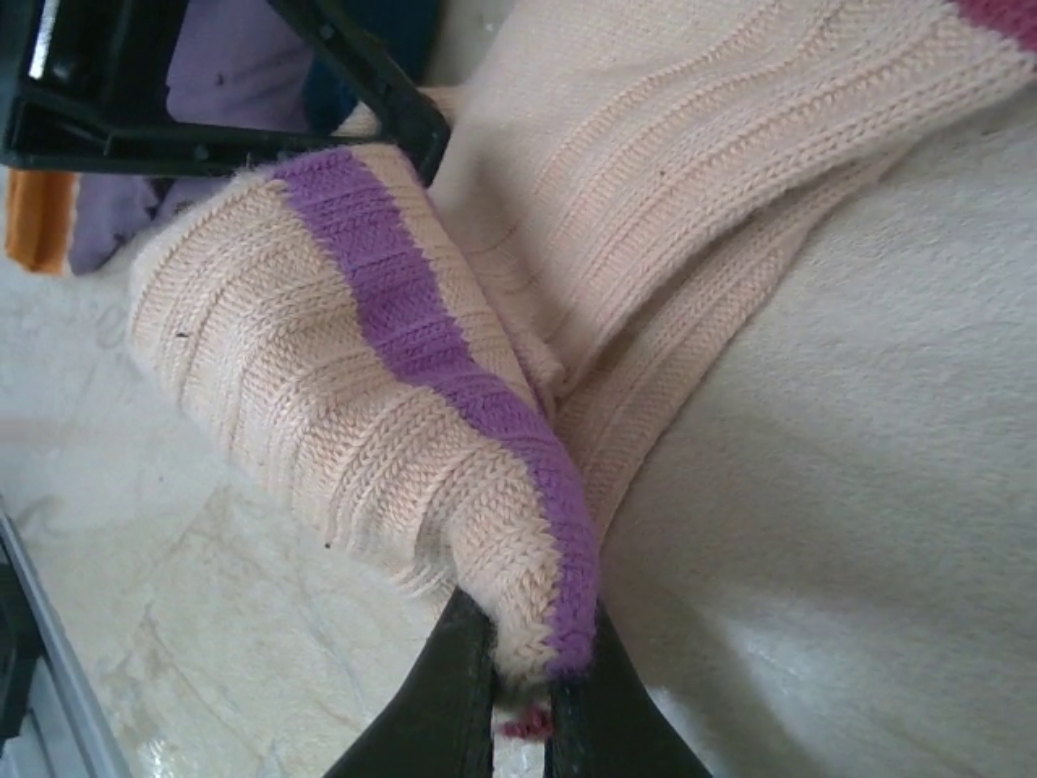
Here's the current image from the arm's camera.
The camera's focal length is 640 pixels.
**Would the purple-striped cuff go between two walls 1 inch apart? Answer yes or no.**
No

